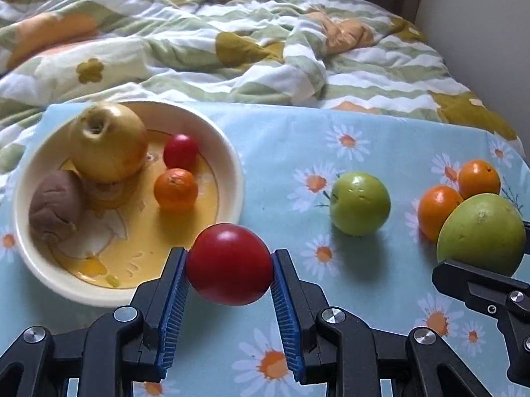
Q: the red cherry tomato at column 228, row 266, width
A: 3.2cm.
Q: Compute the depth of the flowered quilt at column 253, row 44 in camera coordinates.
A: 68.7cm.
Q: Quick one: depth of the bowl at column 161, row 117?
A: 29.6cm.
